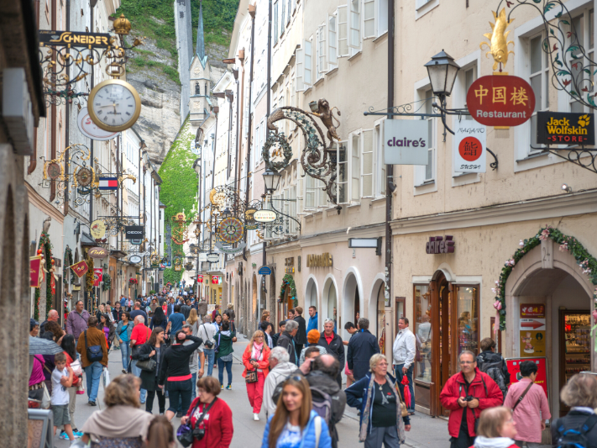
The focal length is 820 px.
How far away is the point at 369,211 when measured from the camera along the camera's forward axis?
64.1ft

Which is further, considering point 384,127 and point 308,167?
point 308,167

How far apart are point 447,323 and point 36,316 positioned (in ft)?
35.5

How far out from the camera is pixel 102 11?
42654 millimetres

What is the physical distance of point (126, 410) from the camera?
6.32 m

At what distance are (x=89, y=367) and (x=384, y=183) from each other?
24.5 feet

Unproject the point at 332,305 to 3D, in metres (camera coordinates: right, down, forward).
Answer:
(0.98, 2.39, 23.99)

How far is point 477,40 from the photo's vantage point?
13809mm

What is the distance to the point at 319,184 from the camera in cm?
2454

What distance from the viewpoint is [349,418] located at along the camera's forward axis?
14.9m

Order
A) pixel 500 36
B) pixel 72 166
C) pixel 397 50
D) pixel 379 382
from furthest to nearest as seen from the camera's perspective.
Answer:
pixel 72 166 → pixel 397 50 → pixel 500 36 → pixel 379 382

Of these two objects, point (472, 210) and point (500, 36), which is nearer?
point (500, 36)

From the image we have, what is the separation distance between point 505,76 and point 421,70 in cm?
658

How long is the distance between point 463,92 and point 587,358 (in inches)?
206

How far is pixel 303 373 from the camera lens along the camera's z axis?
8.16 meters

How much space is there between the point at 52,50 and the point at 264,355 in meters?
6.21

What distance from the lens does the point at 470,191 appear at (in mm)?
13896

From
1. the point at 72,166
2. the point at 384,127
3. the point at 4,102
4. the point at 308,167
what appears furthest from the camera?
the point at 72,166

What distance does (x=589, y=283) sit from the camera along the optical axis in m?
10.3

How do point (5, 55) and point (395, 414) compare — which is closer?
point (5, 55)

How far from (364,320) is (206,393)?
7240 millimetres

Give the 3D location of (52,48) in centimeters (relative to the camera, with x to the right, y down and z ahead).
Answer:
(-320, -228, 1069)

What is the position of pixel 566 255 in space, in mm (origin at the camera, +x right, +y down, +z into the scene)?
(3555, 424, 10834)
